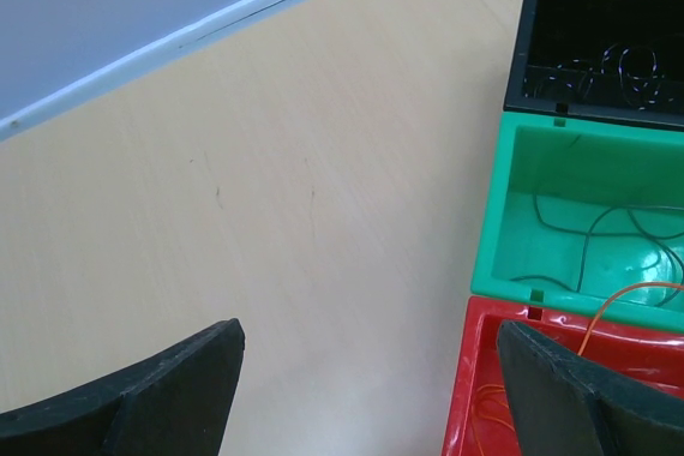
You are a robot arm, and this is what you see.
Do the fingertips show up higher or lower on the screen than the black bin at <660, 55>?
Lower
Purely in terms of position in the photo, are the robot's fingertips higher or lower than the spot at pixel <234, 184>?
Lower
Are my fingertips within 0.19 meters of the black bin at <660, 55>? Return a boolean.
False
